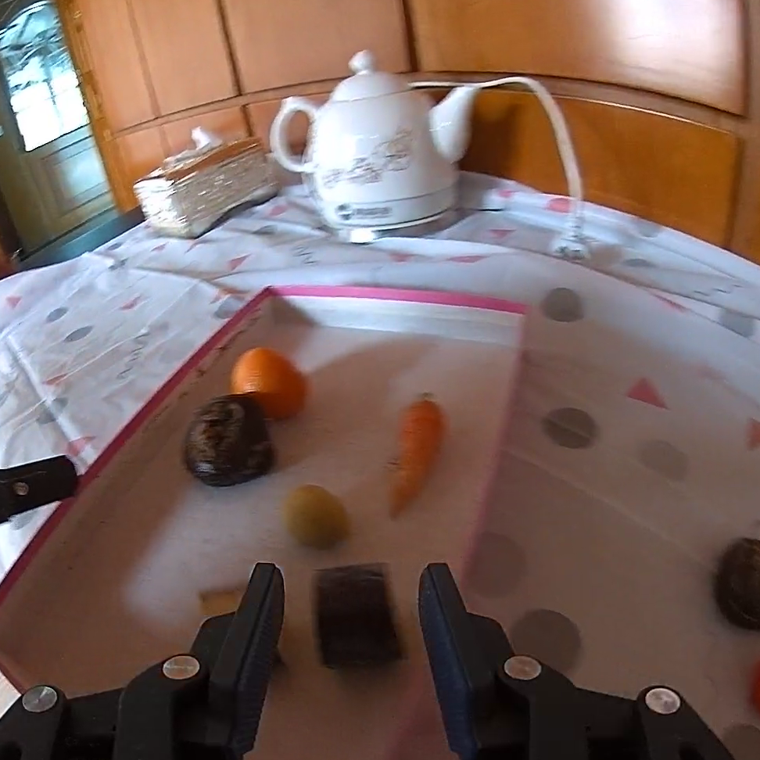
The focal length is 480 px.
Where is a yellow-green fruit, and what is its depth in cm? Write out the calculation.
Position in the image: (316, 517)
Endpoints: (299, 486), (330, 549)
Span in the image = √((330 − 299)² + (549 − 486)²) = 70 px
Actual span ≈ 2.9 cm
Distance = focal length × actual span / span in the image = 480 × 2.9 / 70 = 19.9 cm
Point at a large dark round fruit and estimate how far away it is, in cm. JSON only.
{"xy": [228, 442], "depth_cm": 21.9}
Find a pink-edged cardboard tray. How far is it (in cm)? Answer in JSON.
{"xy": [492, 441], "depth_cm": 22.8}
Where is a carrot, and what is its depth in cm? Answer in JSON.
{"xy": [417, 446], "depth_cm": 21.6}
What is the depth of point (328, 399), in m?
0.270
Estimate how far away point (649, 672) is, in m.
0.141
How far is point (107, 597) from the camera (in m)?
0.196
